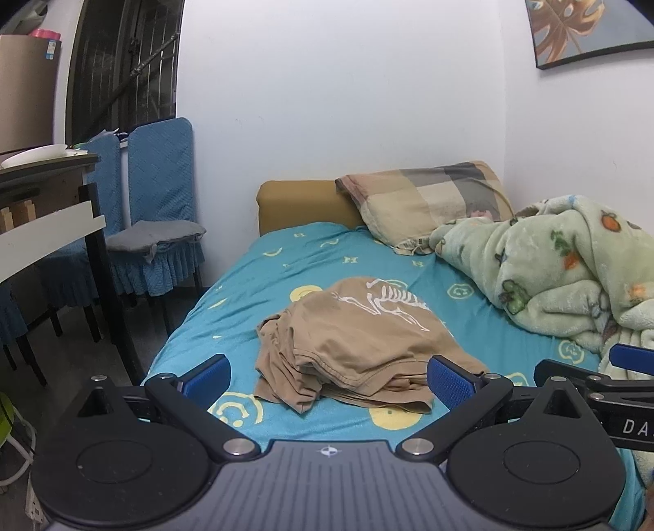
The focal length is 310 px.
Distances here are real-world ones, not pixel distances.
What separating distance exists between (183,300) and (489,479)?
1.579 metres

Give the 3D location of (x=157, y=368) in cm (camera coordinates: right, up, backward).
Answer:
(-27.7, -13.6, -42.1)

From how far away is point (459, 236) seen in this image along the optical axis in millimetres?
754

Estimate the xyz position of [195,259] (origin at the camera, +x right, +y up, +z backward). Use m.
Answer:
(-0.600, 0.106, -1.274)

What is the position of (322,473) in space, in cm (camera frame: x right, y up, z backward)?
(-0.1, -3.7, -5.2)

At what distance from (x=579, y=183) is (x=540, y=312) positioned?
2.112ft

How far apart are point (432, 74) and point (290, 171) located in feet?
2.587

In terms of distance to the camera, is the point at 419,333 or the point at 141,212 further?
the point at 141,212

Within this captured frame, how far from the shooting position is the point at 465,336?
51.2 cm

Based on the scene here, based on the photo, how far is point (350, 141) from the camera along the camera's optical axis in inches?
46.96

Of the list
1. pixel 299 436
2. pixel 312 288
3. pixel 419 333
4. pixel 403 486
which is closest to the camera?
pixel 403 486

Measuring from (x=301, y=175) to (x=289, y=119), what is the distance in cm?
25.5

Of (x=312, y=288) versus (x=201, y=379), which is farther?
(x=312, y=288)

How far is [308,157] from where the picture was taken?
1.219m

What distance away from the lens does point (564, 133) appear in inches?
29.81

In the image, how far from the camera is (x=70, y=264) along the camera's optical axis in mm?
915

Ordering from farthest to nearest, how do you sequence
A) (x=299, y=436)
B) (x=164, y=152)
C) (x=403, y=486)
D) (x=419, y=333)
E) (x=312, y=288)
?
(x=164, y=152) > (x=312, y=288) > (x=419, y=333) > (x=299, y=436) > (x=403, y=486)

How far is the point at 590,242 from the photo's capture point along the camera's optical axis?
16.25 inches

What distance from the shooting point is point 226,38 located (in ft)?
3.236

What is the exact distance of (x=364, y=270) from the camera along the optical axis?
0.779 m

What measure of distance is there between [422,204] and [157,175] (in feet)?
3.775

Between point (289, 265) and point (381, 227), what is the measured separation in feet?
1.235
